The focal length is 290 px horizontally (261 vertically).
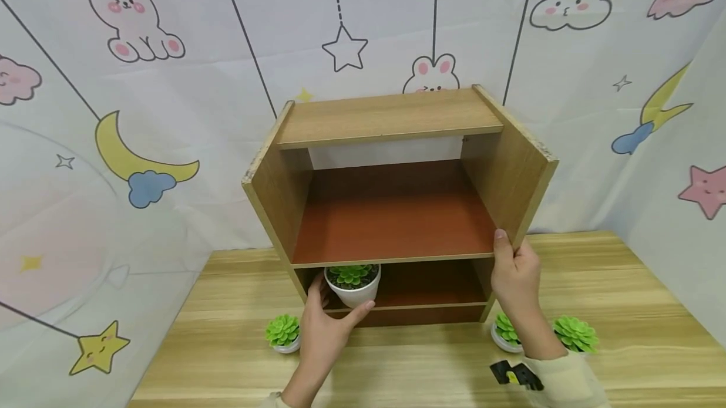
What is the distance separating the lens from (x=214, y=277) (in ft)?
2.233

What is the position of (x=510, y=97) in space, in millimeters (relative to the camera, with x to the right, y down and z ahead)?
(245, -196, 476)

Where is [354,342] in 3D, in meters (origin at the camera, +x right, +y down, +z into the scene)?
(-0.016, 0.287, 0.537)

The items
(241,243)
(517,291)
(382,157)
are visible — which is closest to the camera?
(517,291)

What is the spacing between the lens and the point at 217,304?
62.0 centimetres

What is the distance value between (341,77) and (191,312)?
23.73 inches

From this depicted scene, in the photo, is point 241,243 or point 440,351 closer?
point 440,351

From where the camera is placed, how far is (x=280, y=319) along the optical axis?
0.516 meters

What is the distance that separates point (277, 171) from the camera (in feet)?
1.245

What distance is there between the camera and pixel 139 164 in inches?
21.63

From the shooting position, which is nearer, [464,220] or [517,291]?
[517,291]

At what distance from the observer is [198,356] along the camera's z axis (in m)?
0.539

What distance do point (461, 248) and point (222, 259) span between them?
1.944 ft

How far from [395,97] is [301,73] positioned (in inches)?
6.19

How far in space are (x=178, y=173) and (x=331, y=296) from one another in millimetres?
416

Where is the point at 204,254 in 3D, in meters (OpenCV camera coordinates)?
(-0.397, 0.141, 0.720)

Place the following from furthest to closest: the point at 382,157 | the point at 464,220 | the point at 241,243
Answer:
the point at 241,243 → the point at 382,157 → the point at 464,220

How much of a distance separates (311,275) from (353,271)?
0.076 m

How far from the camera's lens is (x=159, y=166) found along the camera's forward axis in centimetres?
57.7

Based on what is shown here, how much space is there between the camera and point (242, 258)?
28.68 inches

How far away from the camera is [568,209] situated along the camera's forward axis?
0.640m

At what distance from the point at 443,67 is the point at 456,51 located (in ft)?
0.099
